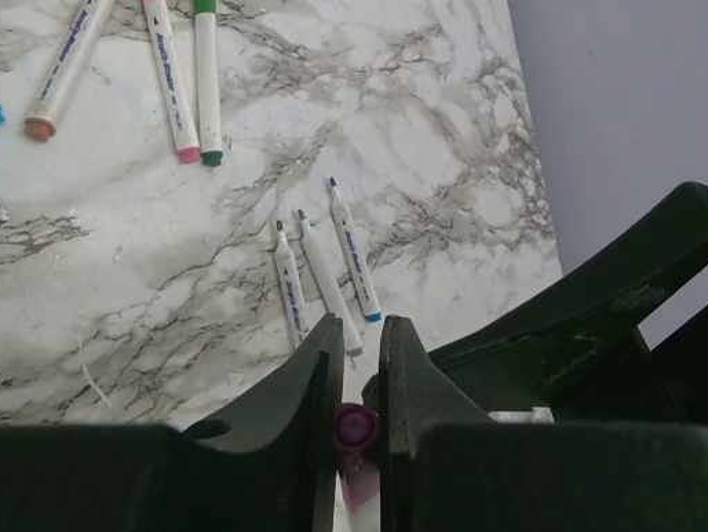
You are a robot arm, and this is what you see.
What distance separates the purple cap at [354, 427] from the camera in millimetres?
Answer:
108
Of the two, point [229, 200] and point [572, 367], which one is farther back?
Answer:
point [229, 200]
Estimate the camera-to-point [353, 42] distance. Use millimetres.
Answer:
436
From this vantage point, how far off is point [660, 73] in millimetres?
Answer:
590
